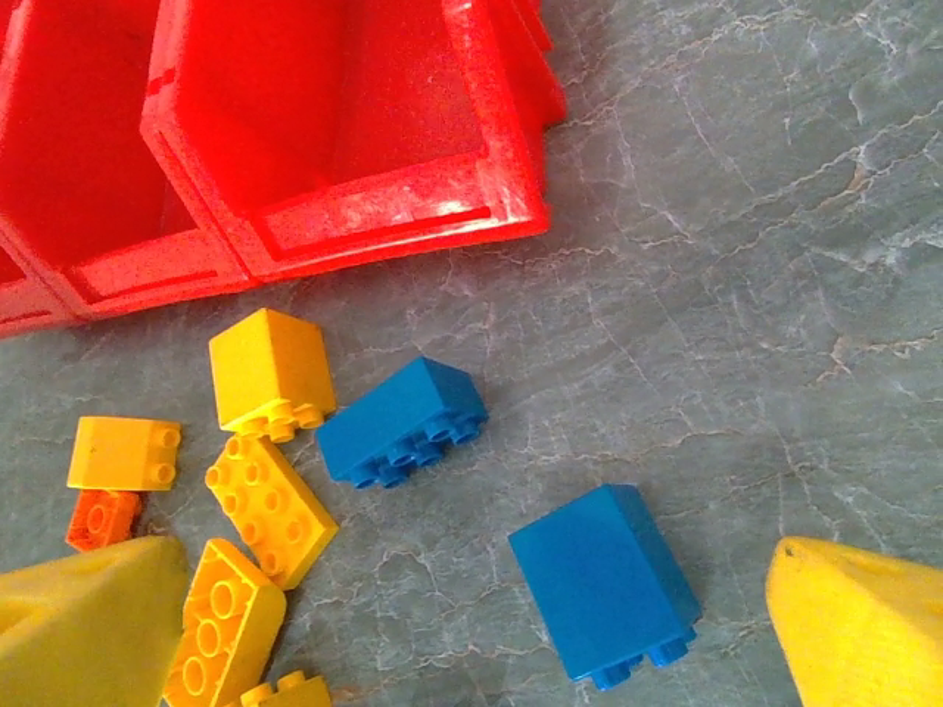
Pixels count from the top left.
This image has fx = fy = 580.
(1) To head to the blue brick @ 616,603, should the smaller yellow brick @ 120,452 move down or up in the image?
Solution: Down.
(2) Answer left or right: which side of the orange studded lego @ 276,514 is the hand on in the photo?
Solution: Right.
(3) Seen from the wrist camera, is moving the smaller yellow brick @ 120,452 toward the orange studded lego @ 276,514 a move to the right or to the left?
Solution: Right.
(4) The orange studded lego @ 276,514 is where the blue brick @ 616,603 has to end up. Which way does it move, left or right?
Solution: Left.
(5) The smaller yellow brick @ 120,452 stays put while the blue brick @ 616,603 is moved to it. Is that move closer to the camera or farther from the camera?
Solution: Farther.
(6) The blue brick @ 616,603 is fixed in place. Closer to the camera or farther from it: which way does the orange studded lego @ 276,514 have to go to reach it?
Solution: Closer.
